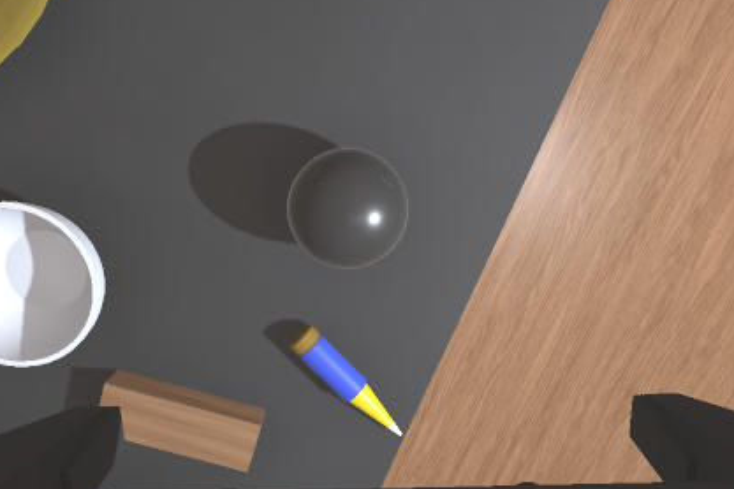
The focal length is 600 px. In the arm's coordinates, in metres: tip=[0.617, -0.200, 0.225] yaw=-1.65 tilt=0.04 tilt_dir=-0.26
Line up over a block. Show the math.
Block: at (183, 419)
Spot straight below the gripper: (369, 243)
Error right in the image ≈ -0.107 m
Error up in the image ≈ -0.107 m
Image right, in the arm's axes = (cos(yaw), sin(yaw)) = (cos(-1.65), sin(-1.65)) = (-0.079, -0.997)
Image up, in the arm's axes = (-sin(yaw), cos(yaw)) = (0.997, -0.079)
Move = error right * image right + error up * image up = -0.107 * (-0.079, -0.997) + (-0.107) * (0.997, -0.079) = (-0.098, 0.115) m
New position = tip + move = (0.617, -0.200) + (-0.098, 0.115) = (0.519, -0.085) m
Distance to move = sqrt((-0.098)^2 + 0.115^2) = 0.151 m
Already lined up (within 0.02 m)? 0.151 >= 0.02, so no
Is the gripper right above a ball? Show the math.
Ball: at (347, 208)
Spot straight below the gripper: (369, 243)
Error right in the image ≈ -0.009 m
Error up in the image ≈ 0.018 m
Image right, in the arm's axes = (cos(yaw), sin(yaw)) = (cos(-1.65), sin(-1.65)) = (-0.079, -0.997)
Image up, in the arm's axes = (-sin(yaw), cos(yaw)) = (0.997, -0.079)
Move = error right * image right + error up * image up = -0.009 * (-0.079, -0.997) + 0.018 * (0.997, -0.079) = (0.019, 0.008) m
New position = tip + move = (0.617, -0.200) + (0.019, 0.008) = (0.636, -0.192) m
Distance to move = sqrt(0.019^2 + 0.008^2) = 0.021 m
Lined up (within 0.02 m)? 0.021 >= 0.02, so no
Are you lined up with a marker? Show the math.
Marker: at (338, 373)
Spot straight below the gripper: (369, 243)
Error right in the image ≈ -0.019 m
Error up in the image ≈ -0.083 m
Image right, in the arm's axes = (cos(yaw), sin(yaw)) = (cos(-1.65), sin(-1.65)) = (-0.079, -0.997)
Image up, in the arm's axes = (-sin(yaw), cos(yaw)) = (0.997, -0.079)
Move = error right * image right + error up * image up = -0.019 * (-0.079, -0.997) + (-0.083) * (0.997, -0.079) = (-0.081, 0.025) m
New position = tip + move = (0.617, -0.200) + (-0.081, 0.025) = (0.536, -0.175) m
Distance to move = sqrt((-0.081)^2 + 0.025^2) = 0.085 m
Lined up (within 0.02 m)? 0.085 >= 0.02, so no
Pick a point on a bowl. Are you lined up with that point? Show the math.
Bowl: at (14, 282)
Spot straight below the gripper: (369, 243)
Error right in the image ≈ -0.198 m
Error up in the image ≈ -0.029 m
Image right, in the arm's axes = (cos(yaw), sin(yaw)) = (cos(-1.65), sin(-1.65)) = (-0.079, -0.997)
Image up, in the arm's axes = (-sin(yaw), cos(yaw)) = (0.997, -0.079)
Move = error right * image right + error up * image up = -0.198 * (-0.079, -0.997) + (-0.029) * (0.997, -0.079) = (-0.013, 0.200) m
New position = tip + move = (0.617, -0.200) + (-0.013, 0.200) = (0.604, 0.000) m
Distance to move = sqrt((-0.013)^2 + 0.200^2) = 0.200 m
Lined up (within 0.02 m)? 0.200 >= 0.02, so no
